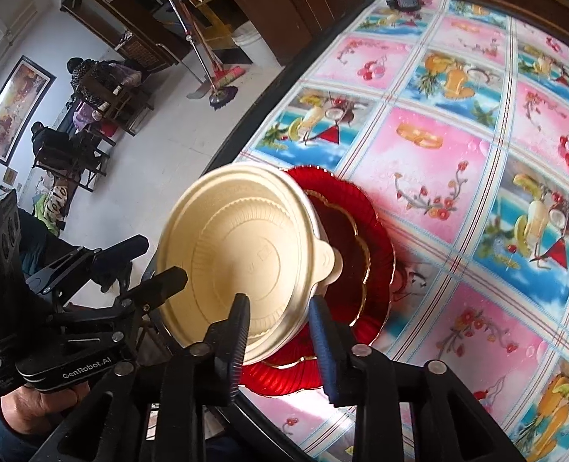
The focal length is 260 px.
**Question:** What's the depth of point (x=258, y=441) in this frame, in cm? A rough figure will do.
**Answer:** 19 centimetres.

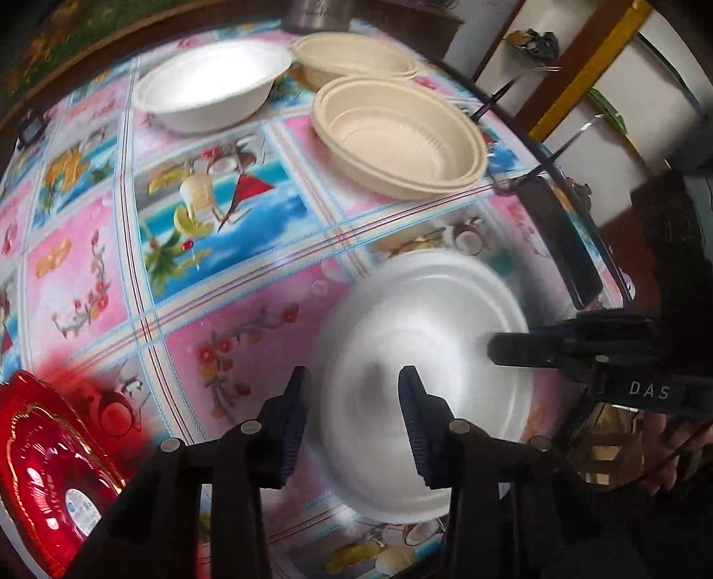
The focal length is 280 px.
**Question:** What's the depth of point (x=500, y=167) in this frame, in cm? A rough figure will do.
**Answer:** 27 centimetres.

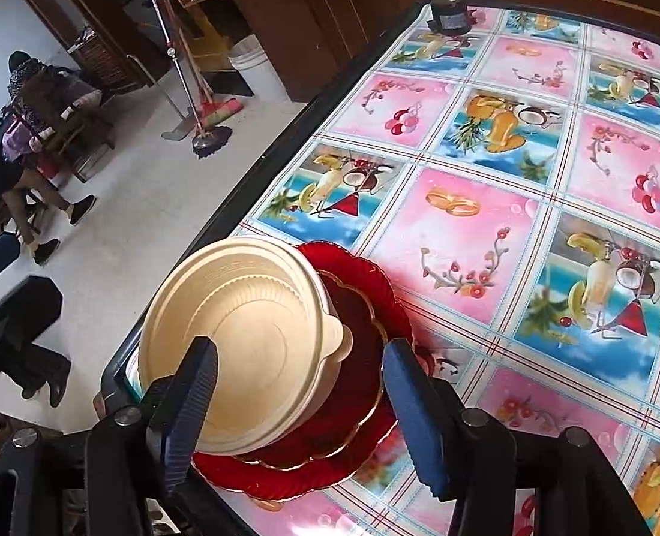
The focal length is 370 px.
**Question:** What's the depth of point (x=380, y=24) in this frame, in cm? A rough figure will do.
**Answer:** 128 centimetres.

